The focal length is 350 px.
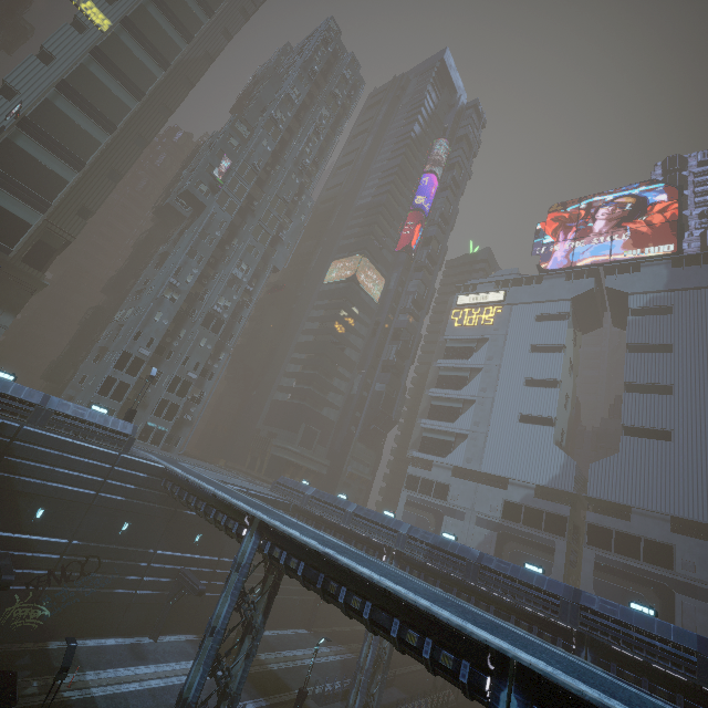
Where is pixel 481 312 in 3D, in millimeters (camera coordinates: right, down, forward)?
(24228, -7866, 67125)

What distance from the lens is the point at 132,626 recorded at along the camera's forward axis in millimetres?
26750

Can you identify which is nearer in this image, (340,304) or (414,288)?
(340,304)

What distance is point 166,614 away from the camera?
27.8m

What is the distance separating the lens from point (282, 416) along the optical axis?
197 feet

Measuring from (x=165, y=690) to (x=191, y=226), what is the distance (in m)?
46.0

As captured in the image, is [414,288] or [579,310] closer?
[579,310]

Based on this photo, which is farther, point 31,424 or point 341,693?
point 341,693

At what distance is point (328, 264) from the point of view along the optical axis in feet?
245

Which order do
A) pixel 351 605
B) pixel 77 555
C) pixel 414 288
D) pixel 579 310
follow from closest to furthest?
1. pixel 351 605
2. pixel 77 555
3. pixel 579 310
4. pixel 414 288

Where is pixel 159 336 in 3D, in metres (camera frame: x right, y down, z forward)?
(-22.50, -1.99, 41.03)

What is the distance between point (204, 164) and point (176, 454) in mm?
37419

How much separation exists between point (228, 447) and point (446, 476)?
36.1m

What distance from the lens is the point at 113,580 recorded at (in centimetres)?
2564

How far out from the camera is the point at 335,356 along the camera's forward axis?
64000mm

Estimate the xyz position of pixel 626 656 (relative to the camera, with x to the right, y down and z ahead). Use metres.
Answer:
(14.89, 16.52, 19.33)

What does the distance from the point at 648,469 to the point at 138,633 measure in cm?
5404

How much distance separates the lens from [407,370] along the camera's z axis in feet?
229

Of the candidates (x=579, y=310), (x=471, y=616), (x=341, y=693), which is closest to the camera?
(x=471, y=616)

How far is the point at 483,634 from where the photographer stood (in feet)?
37.4

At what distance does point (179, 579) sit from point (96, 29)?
59.1m

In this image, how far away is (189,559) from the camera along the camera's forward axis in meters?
29.7

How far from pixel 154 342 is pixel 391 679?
4214cm
